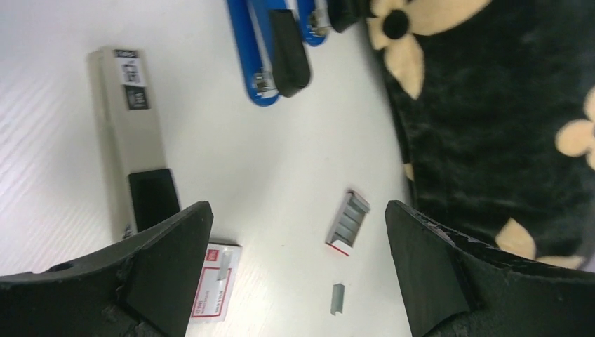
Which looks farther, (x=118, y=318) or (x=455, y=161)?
(x=455, y=161)

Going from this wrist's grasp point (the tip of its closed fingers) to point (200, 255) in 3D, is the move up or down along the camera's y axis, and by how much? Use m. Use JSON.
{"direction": "down", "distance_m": 0.019}

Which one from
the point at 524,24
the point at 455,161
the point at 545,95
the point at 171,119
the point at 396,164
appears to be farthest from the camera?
the point at 396,164

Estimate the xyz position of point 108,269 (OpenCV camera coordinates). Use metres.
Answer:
(-0.045, 0.024, 0.070)

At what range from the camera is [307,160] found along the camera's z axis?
0.333 m

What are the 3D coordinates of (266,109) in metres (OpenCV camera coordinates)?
(-0.035, -0.059, 0.296)

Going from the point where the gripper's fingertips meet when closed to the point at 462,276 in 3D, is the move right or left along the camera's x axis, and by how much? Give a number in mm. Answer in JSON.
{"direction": "right", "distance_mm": 45}

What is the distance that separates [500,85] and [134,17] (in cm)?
34.5

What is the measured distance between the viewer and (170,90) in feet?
0.783

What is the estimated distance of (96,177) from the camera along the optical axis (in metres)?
0.211

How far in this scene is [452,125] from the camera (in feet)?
1.189

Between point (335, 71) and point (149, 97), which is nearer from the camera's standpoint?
point (149, 97)

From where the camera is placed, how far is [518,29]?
28.5 cm

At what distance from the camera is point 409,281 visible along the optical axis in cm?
11.7

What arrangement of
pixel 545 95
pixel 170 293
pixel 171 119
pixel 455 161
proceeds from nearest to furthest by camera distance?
pixel 170 293 < pixel 171 119 < pixel 545 95 < pixel 455 161

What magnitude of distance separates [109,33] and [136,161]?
0.101m

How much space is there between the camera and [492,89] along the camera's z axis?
0.318 metres

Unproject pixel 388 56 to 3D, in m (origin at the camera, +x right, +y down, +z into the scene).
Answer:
(0.099, -0.130, 0.347)

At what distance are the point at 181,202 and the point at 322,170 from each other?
0.525ft

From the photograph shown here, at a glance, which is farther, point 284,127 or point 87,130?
point 284,127

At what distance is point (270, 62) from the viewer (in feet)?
0.822

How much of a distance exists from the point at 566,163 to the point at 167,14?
437mm

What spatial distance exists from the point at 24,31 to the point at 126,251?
18.8cm

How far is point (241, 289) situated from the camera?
0.291 metres

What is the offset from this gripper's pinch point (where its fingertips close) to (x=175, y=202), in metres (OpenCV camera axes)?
(-0.078, 0.002, 0.041)

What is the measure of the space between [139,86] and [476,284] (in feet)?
0.670

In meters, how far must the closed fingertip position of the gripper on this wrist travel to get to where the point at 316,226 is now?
0.206
